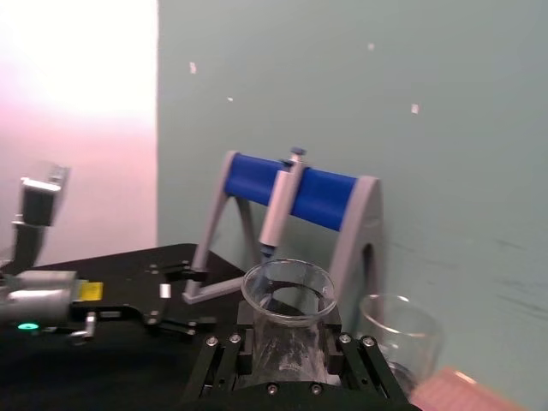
the spot at pixel 89,212 distance from the spot at pixel 347,119 (centimeters)	83.1
nearer of the spot at pixel 383,50 and the spot at pixel 518,76	spot at pixel 518,76
the spot at pixel 32,80 distance from the spot at pixel 383,50 (centimeters)	85.6
measured depth of the spot at pixel 144,122 (centimeters)	103.0
